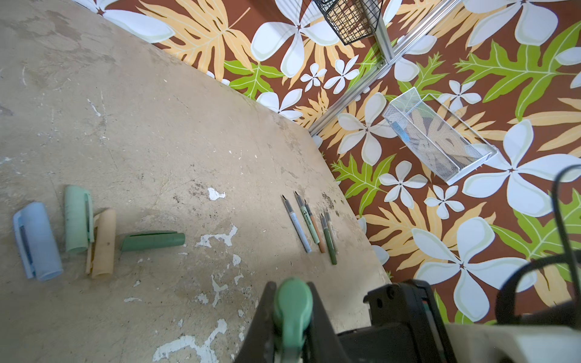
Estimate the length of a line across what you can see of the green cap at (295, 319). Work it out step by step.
Physical size ≈ 1.1 cm
Endpoints: (273, 318), (310, 321)
Size in pixels = √((310 − 273)² + (321 − 318)²) = 37 px
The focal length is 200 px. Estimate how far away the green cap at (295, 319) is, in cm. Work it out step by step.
Depth = focal length × physical size / size in pixels = 200 × 1.1 / 37 = 5.9 cm
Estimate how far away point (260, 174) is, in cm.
42.8
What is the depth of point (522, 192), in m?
0.526
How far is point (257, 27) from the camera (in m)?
0.498
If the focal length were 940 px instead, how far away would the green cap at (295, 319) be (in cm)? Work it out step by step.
Depth = focal length × physical size / size in pixels = 940 × 1.1 / 37 = 27.9 cm
